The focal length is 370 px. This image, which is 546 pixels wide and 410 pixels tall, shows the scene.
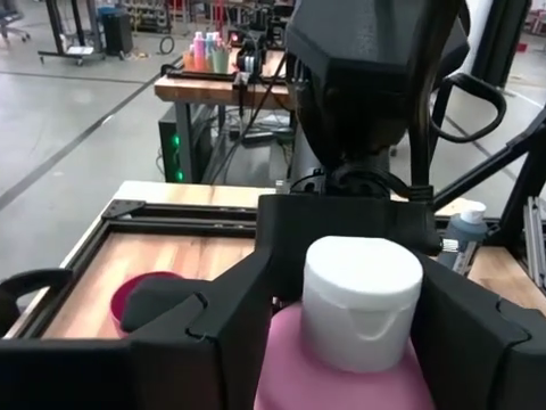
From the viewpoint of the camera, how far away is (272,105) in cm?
153.5

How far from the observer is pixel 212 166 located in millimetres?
2230

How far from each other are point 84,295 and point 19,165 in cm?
260.8

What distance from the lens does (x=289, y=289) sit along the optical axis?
0.117 metres

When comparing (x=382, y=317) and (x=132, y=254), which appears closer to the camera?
(x=382, y=317)

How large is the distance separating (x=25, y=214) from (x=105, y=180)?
50.0 centimetres

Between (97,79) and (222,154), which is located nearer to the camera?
(222,154)

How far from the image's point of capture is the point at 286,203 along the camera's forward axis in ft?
0.405

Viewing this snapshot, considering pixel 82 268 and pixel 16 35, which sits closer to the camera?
pixel 82 268

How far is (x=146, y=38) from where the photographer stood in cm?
569.1

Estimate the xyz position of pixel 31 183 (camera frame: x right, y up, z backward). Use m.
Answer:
(-1.530, 0.133, -2.462)

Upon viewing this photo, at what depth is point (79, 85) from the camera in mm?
4243

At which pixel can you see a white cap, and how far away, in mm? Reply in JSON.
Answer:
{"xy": [362, 298], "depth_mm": 77}

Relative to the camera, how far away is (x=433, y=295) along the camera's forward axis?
0.257ft

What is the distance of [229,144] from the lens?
8.402 feet

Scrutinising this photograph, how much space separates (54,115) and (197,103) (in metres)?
2.534

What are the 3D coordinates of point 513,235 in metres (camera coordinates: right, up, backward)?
(0.440, -0.055, -0.637)

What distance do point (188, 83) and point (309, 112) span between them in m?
1.509
